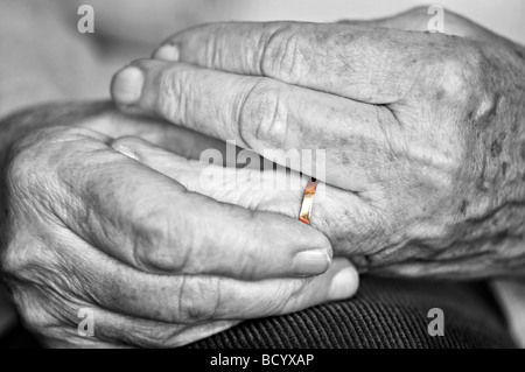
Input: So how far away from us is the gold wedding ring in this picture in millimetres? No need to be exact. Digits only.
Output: 269
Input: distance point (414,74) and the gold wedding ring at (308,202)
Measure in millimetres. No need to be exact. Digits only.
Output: 54
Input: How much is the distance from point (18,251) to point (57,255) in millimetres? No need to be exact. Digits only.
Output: 15
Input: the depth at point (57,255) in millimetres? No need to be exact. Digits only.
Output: 264
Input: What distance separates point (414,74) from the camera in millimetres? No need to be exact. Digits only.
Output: 260
